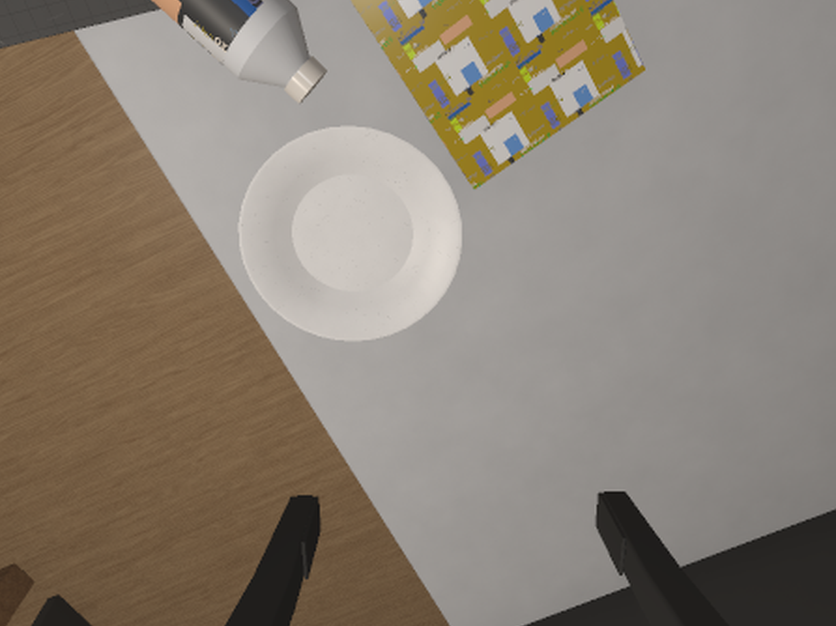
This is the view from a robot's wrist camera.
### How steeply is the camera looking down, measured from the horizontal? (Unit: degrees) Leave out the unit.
65

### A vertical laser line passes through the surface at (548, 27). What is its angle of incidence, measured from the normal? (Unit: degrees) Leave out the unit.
0

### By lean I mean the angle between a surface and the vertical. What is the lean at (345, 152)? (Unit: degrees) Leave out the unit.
60

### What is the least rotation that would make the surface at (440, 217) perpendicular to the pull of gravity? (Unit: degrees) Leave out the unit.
31

